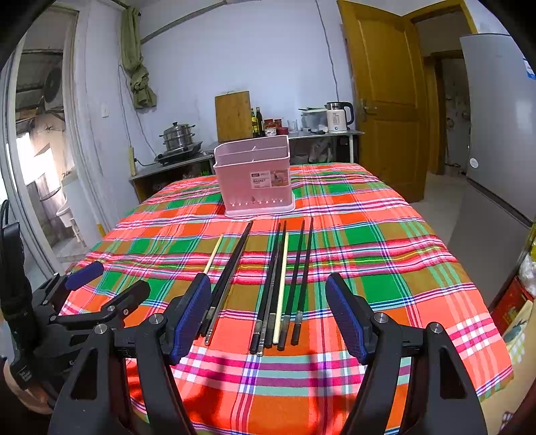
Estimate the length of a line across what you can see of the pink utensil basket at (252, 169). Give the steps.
Actual size ≈ 13.8 cm
Opposite edges: (218, 180), (289, 173)
Size in the image = sqrt((289 - 218)^2 + (180 - 173)^2) = 71 px
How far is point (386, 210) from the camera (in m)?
0.335
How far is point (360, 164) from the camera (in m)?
1.529
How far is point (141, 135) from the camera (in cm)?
147.3
